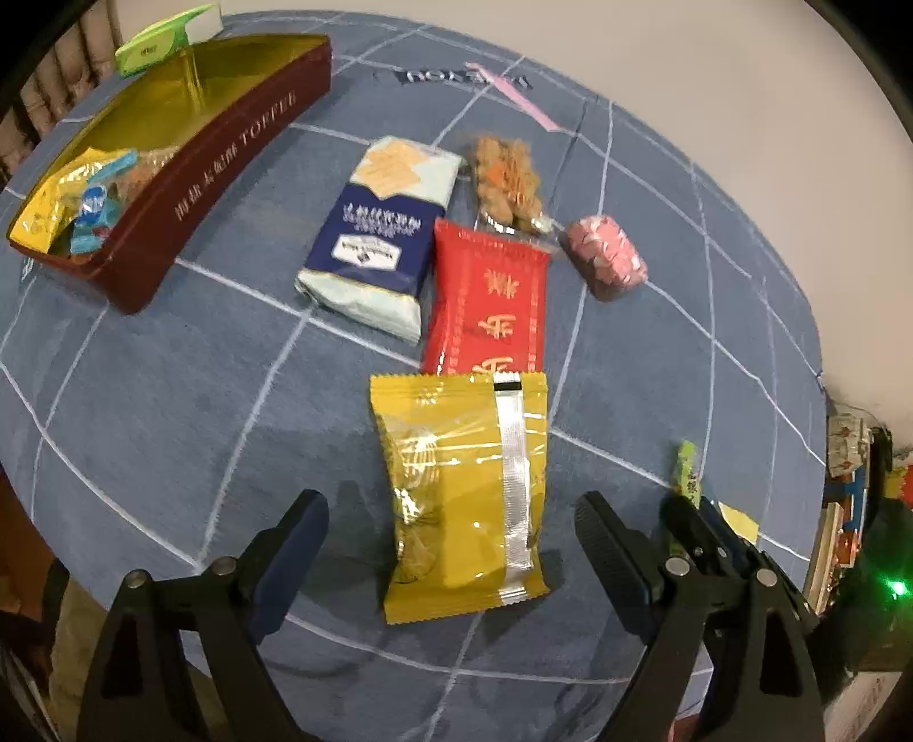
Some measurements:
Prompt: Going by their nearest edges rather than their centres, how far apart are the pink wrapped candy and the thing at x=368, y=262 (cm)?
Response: 7.0 cm

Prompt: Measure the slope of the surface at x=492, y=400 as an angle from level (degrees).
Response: 6°

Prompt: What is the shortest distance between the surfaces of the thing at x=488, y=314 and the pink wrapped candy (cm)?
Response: 2.9 cm

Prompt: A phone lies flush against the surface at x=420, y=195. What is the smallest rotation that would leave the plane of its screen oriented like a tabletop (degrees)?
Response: 2°

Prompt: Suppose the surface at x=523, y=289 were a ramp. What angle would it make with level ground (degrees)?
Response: 7°

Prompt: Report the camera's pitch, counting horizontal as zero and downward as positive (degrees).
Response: 68°

